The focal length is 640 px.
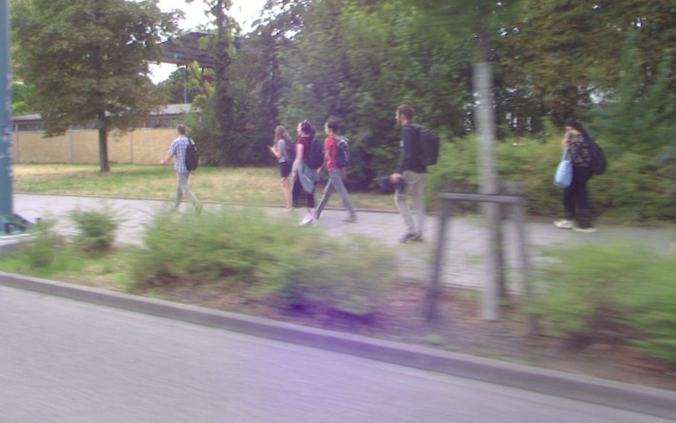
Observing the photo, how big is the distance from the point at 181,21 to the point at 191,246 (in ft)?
66.9

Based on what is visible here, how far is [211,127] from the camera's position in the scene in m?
31.3

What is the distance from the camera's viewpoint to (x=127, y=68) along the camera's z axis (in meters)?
24.7

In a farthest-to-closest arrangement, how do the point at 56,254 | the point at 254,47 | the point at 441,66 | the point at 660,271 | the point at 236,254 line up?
the point at 254,47, the point at 441,66, the point at 56,254, the point at 236,254, the point at 660,271

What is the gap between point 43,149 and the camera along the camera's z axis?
41426 mm

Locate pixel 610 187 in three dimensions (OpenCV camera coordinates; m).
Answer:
(4.26, -0.39, 10.20)

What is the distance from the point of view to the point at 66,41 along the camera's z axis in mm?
22831

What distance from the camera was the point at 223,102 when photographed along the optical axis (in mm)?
28896

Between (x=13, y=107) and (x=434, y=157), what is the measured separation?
6144mm

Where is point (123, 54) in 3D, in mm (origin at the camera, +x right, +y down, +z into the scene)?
(-8523, -6003, 24661)

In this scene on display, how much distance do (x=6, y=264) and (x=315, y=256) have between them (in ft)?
15.1

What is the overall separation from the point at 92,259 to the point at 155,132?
29854 mm

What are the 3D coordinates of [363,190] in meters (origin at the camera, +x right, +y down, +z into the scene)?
(0.64, -0.53, 16.10)

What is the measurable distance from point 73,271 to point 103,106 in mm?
19304

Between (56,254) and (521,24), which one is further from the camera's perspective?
(56,254)

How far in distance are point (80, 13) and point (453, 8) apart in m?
21.5

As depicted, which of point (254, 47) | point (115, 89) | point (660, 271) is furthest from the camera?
point (254, 47)

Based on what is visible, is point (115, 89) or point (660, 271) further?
point (115, 89)

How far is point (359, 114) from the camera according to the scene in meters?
15.2

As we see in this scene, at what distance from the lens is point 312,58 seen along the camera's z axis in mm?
17018

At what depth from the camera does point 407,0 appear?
509 centimetres

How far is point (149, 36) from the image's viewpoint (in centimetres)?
2615

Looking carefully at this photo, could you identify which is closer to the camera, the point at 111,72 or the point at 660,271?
the point at 660,271
